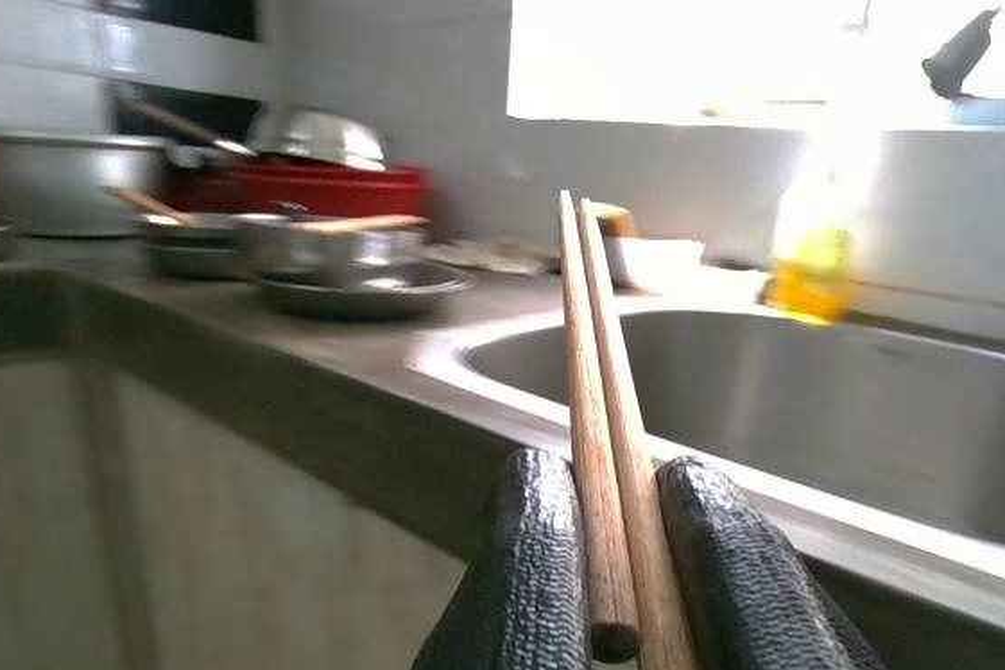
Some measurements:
- How far is the shiny steel bowl at (300, 133) from where the picture was taken (millimeters)? Tell me briefly.
- It's roughly 937 mm from the lens.
- Measure the shiny steel bowl at (300, 133) for me, longest side. I need it in millimeters. Tell me briefly.
- I'd guess 166 mm.
